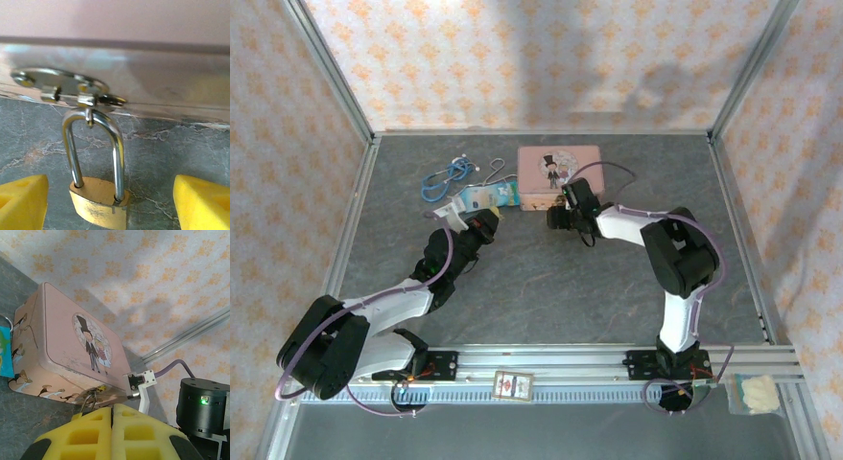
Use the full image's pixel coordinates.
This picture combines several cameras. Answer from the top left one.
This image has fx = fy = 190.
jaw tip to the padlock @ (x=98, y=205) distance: 1.2 centimetres.
